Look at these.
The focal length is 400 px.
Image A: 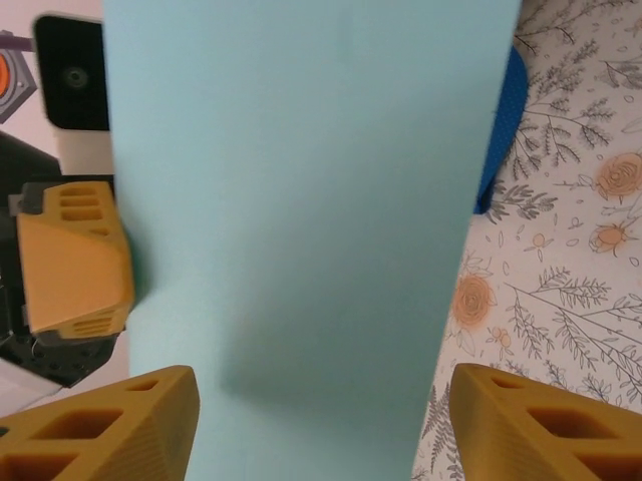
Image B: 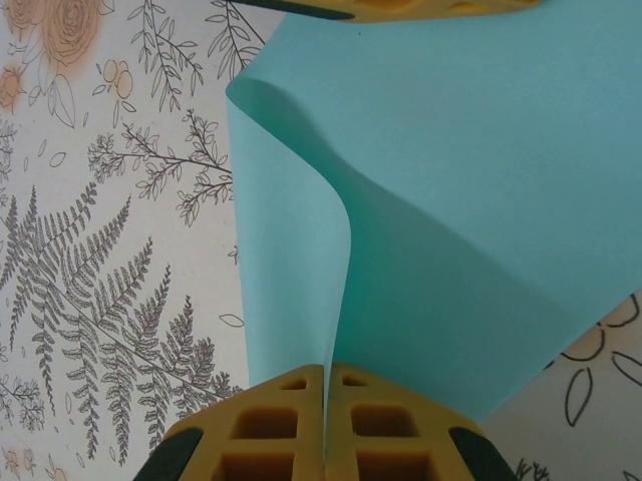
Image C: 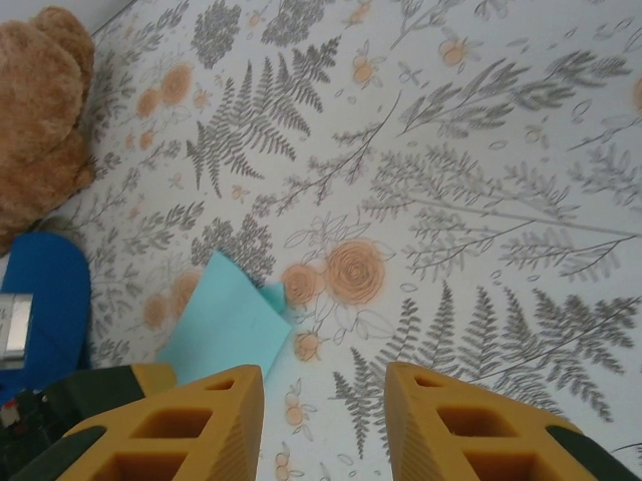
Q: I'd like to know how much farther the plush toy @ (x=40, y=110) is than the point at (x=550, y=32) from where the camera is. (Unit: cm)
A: 12.8 centimetres
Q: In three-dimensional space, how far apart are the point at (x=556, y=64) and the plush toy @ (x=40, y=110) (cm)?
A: 38.0 centimetres
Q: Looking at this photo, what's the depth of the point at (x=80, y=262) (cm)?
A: 39.3 centimetres
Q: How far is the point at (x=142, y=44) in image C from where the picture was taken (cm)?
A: 39.7 centimetres
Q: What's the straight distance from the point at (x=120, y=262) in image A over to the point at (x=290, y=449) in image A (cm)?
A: 6.9 centimetres
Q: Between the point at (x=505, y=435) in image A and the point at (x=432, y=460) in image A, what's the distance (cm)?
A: 31.7 centimetres
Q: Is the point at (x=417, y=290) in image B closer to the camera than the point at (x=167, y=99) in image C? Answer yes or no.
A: yes
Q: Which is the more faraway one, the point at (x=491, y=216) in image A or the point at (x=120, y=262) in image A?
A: the point at (x=491, y=216) in image A
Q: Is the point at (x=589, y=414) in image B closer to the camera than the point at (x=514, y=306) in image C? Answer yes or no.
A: yes
